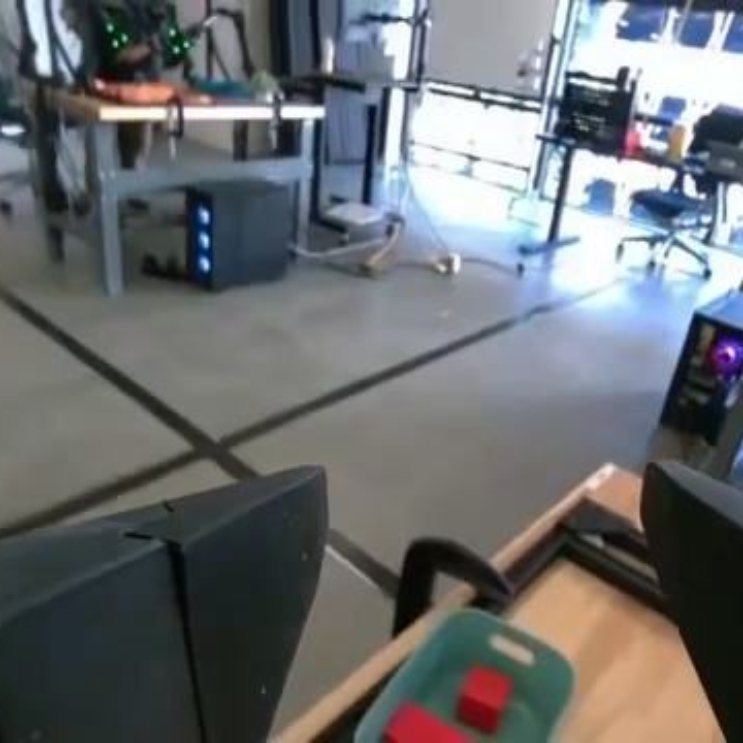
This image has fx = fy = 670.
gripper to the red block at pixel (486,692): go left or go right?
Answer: Right.
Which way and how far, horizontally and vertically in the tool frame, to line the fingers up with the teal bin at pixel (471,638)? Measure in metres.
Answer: Right 0.03 m, then down 0.30 m.
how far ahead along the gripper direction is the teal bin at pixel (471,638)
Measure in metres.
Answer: 0.31 m.
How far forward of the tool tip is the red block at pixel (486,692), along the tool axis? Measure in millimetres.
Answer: 273 mm.
